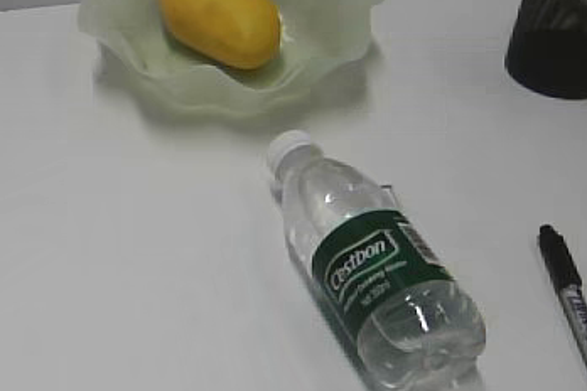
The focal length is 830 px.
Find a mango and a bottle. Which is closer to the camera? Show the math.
Mango: pixel (218, 12), depth ≈ 57.1 cm
Bottle: pixel (417, 332), depth ≈ 38.7 cm
Compare the depths: 38.7 < 57.1
Closer: bottle
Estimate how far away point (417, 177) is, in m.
0.527
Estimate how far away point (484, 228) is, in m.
0.494
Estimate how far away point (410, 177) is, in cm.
52.7
